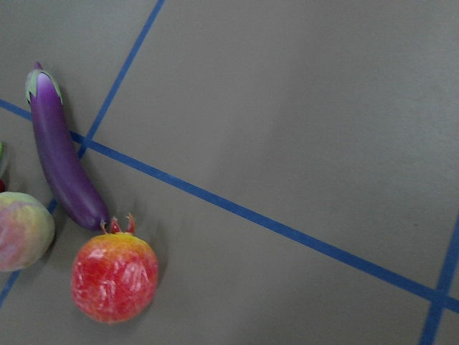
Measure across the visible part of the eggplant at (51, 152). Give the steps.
Physical size ≈ 4.0 cm
Edge pixels: (39, 157), (73, 144)
Size in the image = √((73 - 39)² + (157 - 144)²) = 36 px
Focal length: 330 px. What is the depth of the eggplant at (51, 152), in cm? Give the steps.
Depth = focal length · physical size / size in the image = 330 · 4.0 / 36 = 36.7 cm
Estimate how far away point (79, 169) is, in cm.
37.7
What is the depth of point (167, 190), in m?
0.369
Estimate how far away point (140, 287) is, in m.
0.308
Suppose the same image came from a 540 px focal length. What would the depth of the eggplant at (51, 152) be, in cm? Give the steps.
Depth = focal length · physical size / size in the image = 540 · 4.0 / 36 = 60.0 cm
